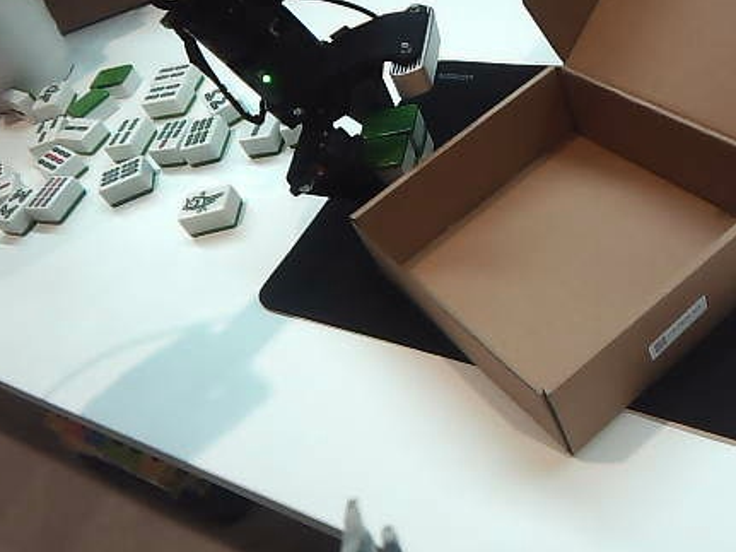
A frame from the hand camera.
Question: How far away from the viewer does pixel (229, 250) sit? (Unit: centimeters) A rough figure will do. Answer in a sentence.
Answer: The camera is separated from pixel (229, 250) by 64 cm.

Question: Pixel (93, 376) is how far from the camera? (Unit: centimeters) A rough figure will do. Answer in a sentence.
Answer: Pixel (93, 376) is at a depth of 61 cm.

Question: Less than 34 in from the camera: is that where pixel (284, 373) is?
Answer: Yes.

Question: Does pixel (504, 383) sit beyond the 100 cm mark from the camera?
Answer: No.

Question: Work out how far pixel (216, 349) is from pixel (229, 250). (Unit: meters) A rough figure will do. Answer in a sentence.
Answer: Measured in 3D, the distance from pixel (216, 349) to pixel (229, 250) is 0.10 m.

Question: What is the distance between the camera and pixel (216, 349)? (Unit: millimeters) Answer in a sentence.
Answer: Along the camera's viewing axis, pixel (216, 349) is 574 mm out.

